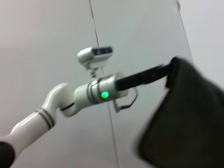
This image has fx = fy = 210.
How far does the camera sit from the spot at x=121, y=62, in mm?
I'd estimate 867 millimetres.
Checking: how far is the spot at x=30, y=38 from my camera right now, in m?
0.804 metres, roughly.
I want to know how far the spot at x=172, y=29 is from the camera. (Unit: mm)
967 millimetres from the camera.
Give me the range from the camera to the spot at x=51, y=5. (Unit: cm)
Looks like 86.1 centimetres.
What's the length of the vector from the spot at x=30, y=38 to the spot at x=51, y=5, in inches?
The distance is about 6.5 inches.
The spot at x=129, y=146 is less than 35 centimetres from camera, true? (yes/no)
no
